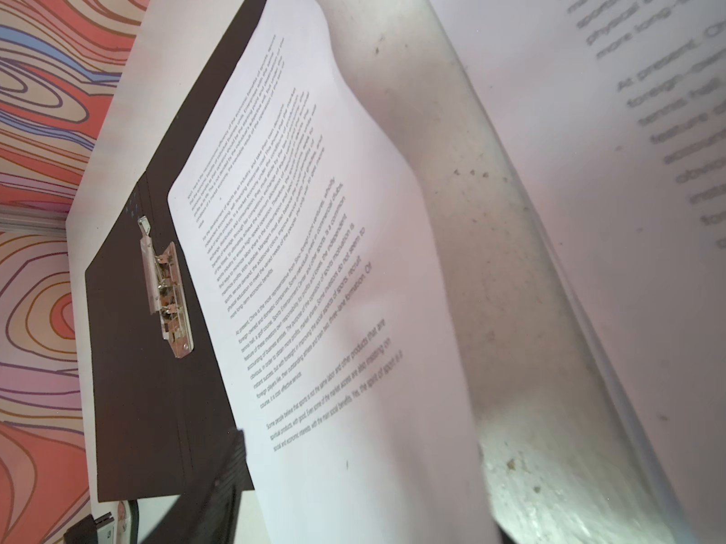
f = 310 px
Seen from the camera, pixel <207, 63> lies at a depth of 24 centimetres.
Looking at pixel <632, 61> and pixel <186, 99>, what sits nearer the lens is pixel <632, 61>.
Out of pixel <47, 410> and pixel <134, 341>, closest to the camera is pixel <134, 341>.
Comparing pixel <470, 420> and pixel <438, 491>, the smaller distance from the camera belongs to pixel <438, 491>.
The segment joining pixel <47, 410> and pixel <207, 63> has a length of 59 centimetres.
